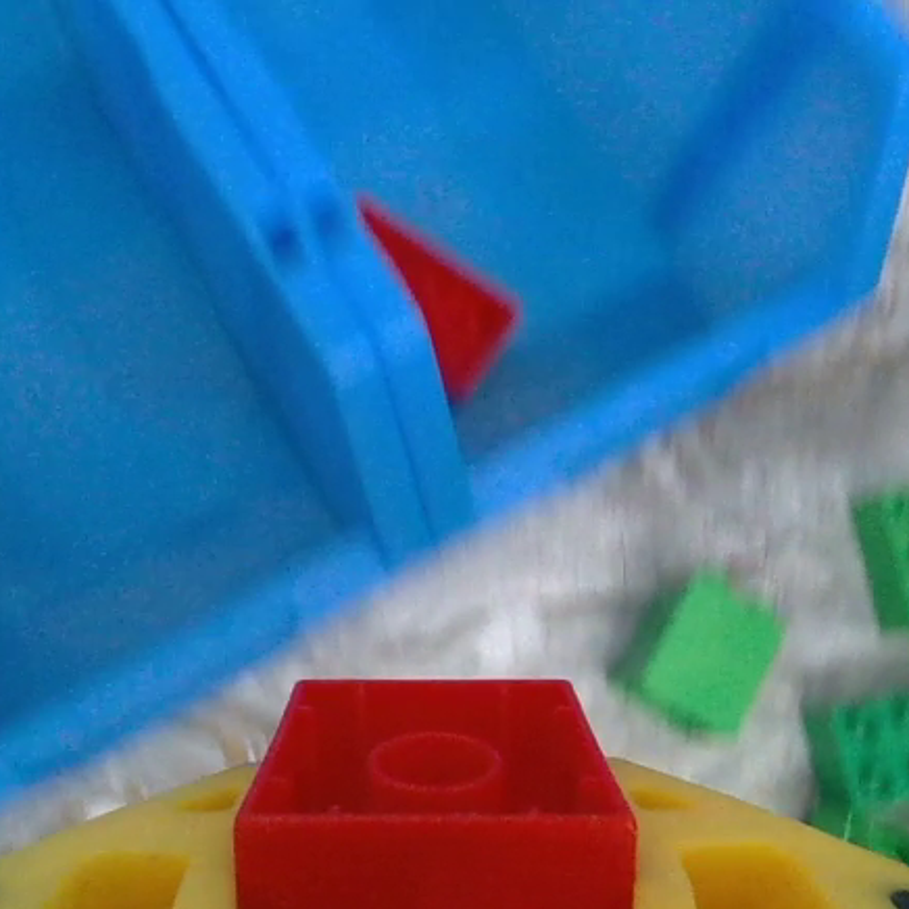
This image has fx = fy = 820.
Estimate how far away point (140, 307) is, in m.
0.27
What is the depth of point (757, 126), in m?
0.22
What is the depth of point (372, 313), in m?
0.16
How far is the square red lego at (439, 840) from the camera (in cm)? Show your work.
Physical span ≈ 2.9 cm
Endpoints: (234, 840), (636, 840)
Span in pixels = 636 − 234 = 402 px
Depth = focal length × physical span ÷ span in pixels = 820 × 2.9 ÷ 402 = 5.9 cm
